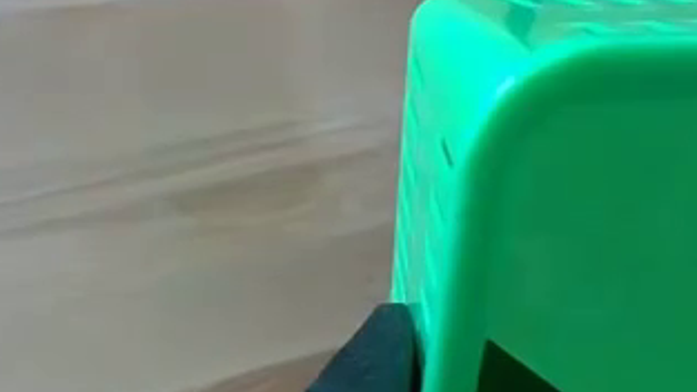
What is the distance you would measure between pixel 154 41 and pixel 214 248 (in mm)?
74

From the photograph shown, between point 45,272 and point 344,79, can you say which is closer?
point 45,272

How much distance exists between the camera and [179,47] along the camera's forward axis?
244mm

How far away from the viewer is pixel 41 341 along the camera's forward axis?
9.46 inches

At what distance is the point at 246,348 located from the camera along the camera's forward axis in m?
0.268

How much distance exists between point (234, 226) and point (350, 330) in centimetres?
6.4

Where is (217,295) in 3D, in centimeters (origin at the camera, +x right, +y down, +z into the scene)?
(-4.7, 3.6, 26.1)

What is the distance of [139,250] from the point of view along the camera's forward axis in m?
0.248

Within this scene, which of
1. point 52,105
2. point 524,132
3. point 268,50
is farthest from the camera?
point 268,50

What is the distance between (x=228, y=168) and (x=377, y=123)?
60 millimetres

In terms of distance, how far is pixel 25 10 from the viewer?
0.226 metres

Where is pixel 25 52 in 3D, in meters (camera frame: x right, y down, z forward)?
(-0.101, -0.045, 0.227)

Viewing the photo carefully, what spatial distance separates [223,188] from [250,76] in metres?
0.040

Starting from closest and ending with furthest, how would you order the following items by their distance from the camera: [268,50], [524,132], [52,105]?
[524,132] → [52,105] → [268,50]

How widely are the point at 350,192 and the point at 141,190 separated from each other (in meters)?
0.077

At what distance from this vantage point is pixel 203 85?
0.249m

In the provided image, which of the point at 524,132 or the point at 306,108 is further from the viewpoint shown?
the point at 306,108

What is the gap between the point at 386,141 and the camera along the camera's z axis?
27.8 centimetres

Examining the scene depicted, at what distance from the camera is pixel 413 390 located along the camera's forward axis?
7.7 centimetres

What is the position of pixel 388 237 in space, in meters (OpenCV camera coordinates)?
(0.016, 0.016, 0.284)

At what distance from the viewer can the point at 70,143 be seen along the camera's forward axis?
236 mm

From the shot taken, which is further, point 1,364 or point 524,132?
point 1,364

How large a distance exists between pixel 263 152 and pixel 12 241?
88 millimetres
